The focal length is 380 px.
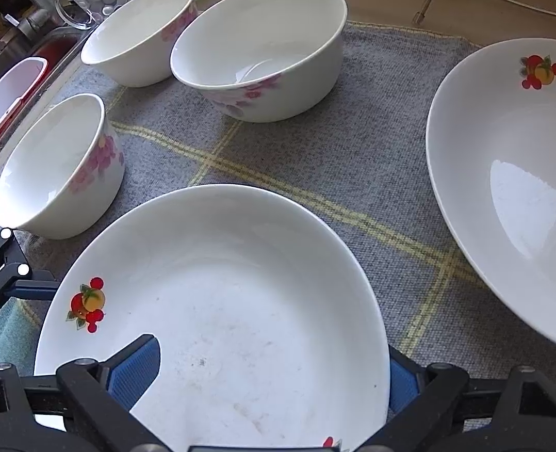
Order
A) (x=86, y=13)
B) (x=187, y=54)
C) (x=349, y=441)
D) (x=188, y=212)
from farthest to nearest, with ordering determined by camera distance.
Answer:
(x=86, y=13) → (x=187, y=54) → (x=188, y=212) → (x=349, y=441)

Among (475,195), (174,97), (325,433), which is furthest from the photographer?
(174,97)

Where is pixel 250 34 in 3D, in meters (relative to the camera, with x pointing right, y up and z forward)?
(-0.018, 0.132, 0.241)

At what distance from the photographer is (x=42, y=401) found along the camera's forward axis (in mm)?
73

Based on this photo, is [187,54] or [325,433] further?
[187,54]

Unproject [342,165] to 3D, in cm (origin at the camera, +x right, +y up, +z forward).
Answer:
(3.5, 3.3, 20.4)

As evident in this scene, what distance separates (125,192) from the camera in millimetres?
246

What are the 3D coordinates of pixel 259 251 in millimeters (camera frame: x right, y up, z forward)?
(-8, -12, 177)

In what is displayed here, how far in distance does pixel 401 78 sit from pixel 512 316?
6.09 inches

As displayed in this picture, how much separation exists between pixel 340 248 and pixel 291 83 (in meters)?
0.094

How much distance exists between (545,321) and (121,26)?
0.376m

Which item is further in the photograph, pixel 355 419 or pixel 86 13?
pixel 86 13

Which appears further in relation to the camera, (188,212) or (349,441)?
(188,212)

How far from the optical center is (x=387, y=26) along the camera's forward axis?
24.9 cm

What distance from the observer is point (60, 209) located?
0.655 ft

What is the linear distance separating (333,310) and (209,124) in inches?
6.38

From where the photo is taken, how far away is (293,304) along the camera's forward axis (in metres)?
0.167

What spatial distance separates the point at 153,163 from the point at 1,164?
26.6 centimetres

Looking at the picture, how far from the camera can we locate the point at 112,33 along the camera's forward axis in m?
0.298

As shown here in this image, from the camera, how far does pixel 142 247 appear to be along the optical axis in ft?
0.590

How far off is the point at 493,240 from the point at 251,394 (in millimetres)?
125

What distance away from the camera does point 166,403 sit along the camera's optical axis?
6.58 inches

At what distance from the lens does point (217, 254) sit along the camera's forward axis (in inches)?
7.36
